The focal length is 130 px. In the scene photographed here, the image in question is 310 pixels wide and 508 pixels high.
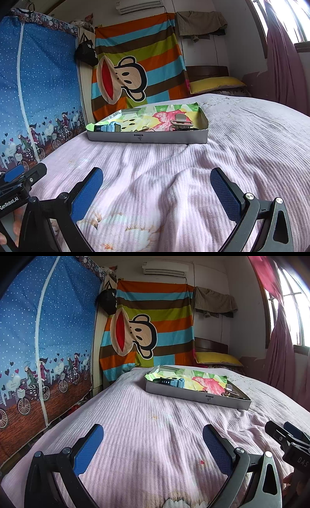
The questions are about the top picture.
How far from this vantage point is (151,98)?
1.604 m

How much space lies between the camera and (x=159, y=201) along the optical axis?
142 millimetres

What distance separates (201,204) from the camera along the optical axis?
0.124 metres

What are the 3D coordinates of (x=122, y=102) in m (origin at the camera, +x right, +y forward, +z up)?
(-0.376, 1.431, 0.271)

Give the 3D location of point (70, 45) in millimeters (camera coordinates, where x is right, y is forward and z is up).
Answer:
(-916, 948, 897)

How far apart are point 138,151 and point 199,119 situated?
242 millimetres

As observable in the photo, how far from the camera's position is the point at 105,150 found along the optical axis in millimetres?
291

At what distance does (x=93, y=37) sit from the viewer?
1357mm

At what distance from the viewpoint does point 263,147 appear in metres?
0.173

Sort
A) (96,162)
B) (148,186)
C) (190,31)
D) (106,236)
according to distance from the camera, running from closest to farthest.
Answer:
1. (106,236)
2. (148,186)
3. (96,162)
4. (190,31)

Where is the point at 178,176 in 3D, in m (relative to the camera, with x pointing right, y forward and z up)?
(0.037, 0.188, -0.078)

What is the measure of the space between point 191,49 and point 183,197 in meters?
1.969

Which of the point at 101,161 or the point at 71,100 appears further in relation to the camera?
the point at 71,100

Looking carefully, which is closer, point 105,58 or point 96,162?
point 96,162

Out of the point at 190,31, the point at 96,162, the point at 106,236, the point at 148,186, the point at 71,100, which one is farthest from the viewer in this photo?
the point at 190,31

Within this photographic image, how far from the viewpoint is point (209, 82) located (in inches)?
50.23

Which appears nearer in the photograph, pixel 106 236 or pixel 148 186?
pixel 106 236

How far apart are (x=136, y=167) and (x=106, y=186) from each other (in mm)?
74

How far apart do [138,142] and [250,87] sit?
59.30 inches

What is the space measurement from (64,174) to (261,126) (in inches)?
17.97

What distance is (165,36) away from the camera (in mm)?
1537

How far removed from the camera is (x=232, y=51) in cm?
135.9

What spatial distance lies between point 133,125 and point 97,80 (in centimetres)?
135.9
